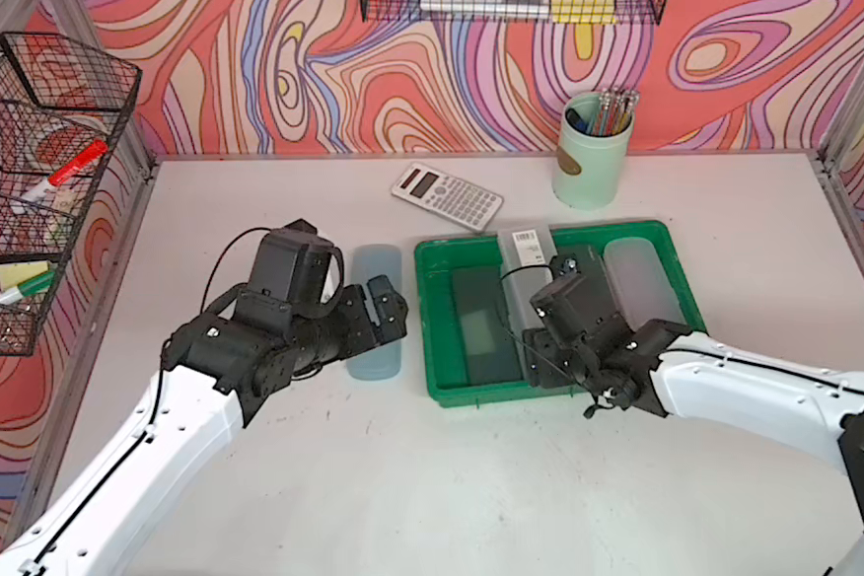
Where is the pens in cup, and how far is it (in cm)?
(614, 108), 106.3 cm
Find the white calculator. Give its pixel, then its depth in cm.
(468, 204), 115.0 cm
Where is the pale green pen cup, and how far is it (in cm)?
(589, 171), 109.3 cm
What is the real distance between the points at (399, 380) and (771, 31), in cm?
75.9
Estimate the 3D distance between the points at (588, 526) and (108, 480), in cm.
58.6
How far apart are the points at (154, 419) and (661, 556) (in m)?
0.606
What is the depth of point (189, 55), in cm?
111.4
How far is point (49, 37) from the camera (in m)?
0.831
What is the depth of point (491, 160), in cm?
126.5
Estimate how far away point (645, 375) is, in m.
0.630
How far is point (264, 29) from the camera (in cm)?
108.2
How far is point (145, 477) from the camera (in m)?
0.466
